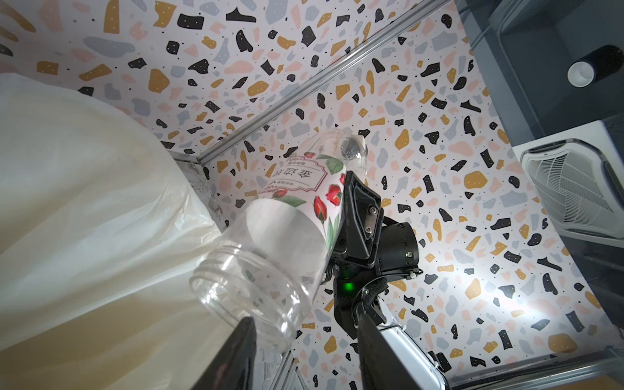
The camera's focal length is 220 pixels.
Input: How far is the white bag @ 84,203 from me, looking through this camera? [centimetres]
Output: 19.6
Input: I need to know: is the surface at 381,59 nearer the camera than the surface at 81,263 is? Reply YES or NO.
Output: NO.
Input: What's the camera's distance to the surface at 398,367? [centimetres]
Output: 6.5
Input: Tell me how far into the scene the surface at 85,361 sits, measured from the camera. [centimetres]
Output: 23.1
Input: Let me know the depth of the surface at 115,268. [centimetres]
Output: 21.5
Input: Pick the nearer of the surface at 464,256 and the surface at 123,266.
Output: surface at 123,266
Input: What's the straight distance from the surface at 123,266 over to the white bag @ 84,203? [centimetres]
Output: 6.5
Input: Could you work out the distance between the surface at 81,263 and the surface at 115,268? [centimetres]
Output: 2.5
